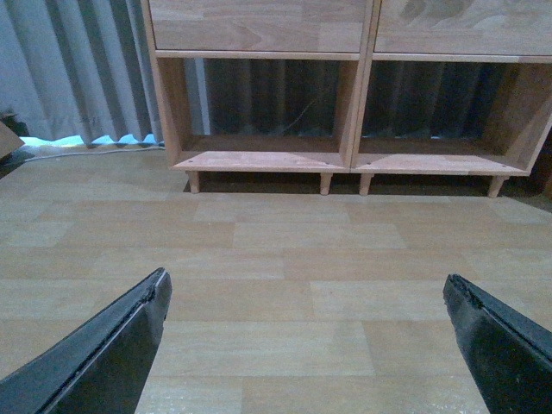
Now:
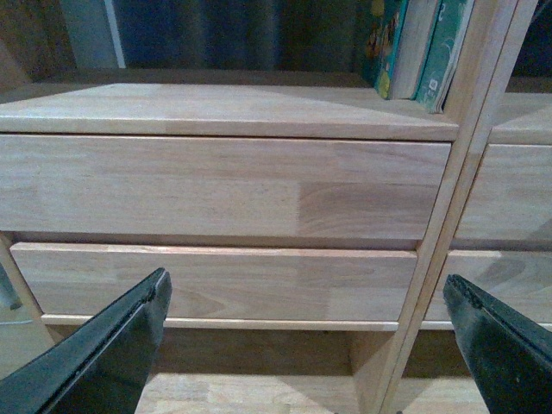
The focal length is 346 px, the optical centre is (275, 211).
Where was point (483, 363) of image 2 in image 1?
on the gripper
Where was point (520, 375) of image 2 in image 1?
on the gripper
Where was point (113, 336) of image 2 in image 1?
on the gripper
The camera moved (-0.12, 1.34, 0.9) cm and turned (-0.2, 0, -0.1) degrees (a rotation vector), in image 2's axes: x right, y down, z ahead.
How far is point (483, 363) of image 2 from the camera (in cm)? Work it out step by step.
In image 1: it moves with the camera, so can't triangulate
Depth by eye ~ 8.5 cm
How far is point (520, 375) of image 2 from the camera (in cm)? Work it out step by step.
In image 1: it moves with the camera, so can't triangulate
Depth by eye ~ 7.4 cm
